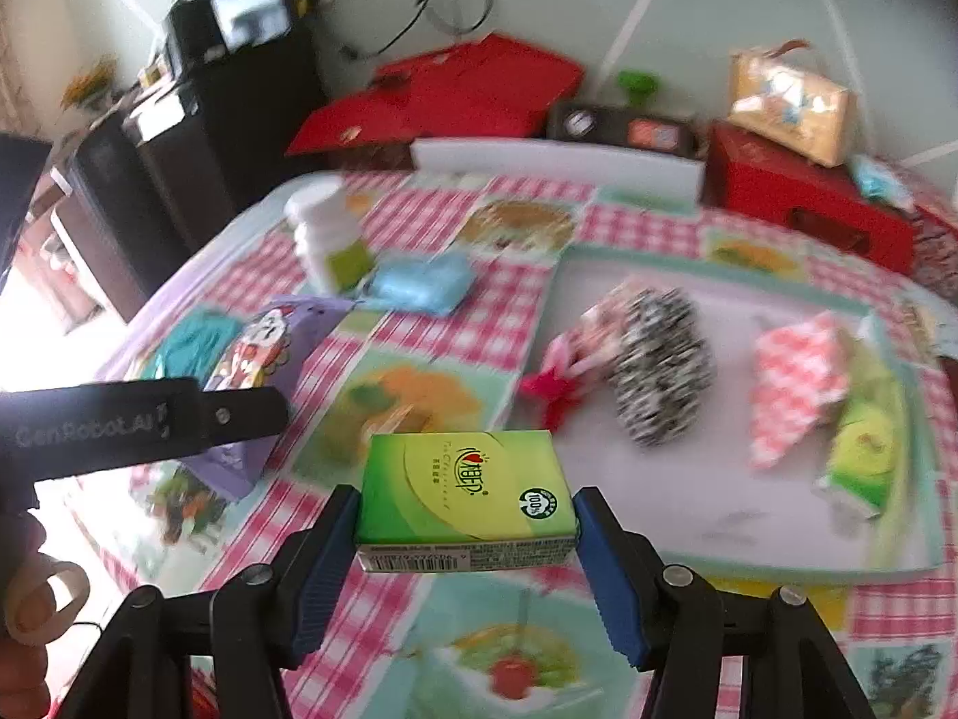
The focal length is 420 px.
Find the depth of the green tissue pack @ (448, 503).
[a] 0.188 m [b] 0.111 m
[b]
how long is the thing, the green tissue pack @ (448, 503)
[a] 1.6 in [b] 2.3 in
[b]
